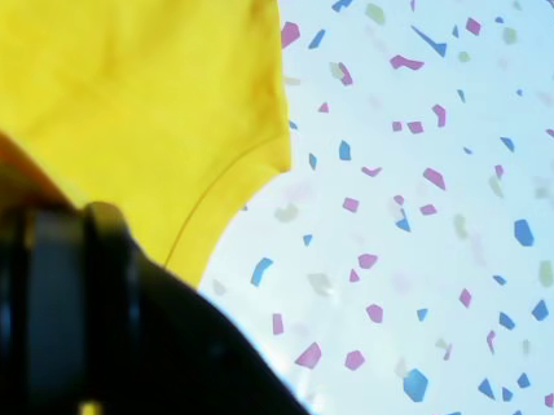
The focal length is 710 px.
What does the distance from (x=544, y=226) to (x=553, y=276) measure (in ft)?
0.080

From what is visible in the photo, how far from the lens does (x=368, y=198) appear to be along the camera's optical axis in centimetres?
33.9

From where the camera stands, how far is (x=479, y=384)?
341 mm

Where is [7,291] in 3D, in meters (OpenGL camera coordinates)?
(-0.034, -0.011, -0.087)

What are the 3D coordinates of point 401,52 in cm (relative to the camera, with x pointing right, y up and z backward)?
(5.5, 7.4, -38.0)

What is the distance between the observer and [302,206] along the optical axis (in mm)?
319

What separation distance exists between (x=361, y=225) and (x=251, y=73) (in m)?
0.082

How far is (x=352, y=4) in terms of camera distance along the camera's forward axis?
0.374 m

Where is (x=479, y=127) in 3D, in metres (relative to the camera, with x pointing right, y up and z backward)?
(0.092, 0.037, -0.390)

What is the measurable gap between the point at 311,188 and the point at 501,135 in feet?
0.389

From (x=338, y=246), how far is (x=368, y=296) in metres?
0.025

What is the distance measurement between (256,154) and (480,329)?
130mm

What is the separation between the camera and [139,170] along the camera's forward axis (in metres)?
0.281

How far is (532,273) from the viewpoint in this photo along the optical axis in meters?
0.378

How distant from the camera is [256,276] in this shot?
29.6 centimetres

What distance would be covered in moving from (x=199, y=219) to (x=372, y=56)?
13.1 cm

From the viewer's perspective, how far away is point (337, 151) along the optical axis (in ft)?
1.113

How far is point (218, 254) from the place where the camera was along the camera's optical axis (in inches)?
11.43
